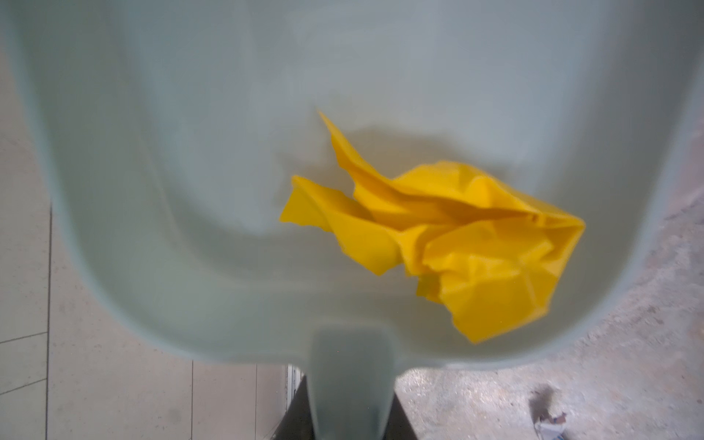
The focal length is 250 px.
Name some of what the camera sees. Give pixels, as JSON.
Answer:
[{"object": "dustpan", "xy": [191, 191]}]

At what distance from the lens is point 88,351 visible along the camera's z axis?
0.749 feet

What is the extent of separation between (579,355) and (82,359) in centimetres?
53.8

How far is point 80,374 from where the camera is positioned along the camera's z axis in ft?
0.733

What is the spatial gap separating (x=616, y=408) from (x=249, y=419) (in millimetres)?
518

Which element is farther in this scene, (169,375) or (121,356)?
(169,375)

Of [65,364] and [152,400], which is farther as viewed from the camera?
[152,400]

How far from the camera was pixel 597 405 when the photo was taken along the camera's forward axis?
296 millimetres

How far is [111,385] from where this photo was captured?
0.811 feet

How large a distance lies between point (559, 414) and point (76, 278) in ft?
1.789

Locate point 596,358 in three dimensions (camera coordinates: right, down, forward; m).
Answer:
(0.309, 0.141, 0.297)

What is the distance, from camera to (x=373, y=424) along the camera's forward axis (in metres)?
0.065

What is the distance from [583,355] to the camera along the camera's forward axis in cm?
30.1

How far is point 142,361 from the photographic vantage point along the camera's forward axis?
27.3 cm

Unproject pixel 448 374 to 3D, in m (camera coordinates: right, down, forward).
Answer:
(0.156, 0.191, 0.358)

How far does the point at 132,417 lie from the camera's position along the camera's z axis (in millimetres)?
266

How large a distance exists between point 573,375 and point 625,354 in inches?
2.28

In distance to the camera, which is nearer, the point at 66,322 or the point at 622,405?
the point at 66,322
